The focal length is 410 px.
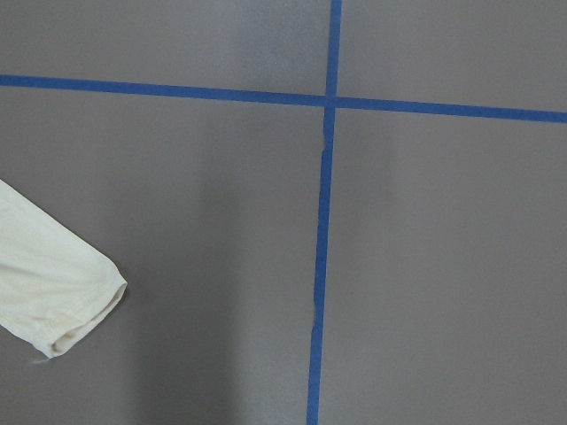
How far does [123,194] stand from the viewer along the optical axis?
36.6cm

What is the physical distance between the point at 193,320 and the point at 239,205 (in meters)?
0.11

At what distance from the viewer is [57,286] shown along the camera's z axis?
0.36 m

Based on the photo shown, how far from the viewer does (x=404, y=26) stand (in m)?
0.38

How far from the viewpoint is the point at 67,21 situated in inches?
14.77

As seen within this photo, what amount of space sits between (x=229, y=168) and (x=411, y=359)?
0.768 ft

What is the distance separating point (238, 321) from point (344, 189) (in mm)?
151

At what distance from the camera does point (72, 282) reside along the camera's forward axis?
0.36m

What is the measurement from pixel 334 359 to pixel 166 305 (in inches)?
6.09

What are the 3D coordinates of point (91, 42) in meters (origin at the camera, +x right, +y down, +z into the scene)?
(-0.177, -0.154, 0.375)

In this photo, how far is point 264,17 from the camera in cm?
38.0

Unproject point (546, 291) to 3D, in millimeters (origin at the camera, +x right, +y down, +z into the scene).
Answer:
(236, 73, 369)

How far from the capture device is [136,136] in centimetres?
37.0

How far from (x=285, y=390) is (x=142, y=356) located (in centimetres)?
12.9

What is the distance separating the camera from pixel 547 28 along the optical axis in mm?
384

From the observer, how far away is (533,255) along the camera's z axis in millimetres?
370

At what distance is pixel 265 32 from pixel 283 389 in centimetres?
32.2

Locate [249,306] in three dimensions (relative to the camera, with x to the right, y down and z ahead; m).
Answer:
(-0.031, 0.085, 0.362)
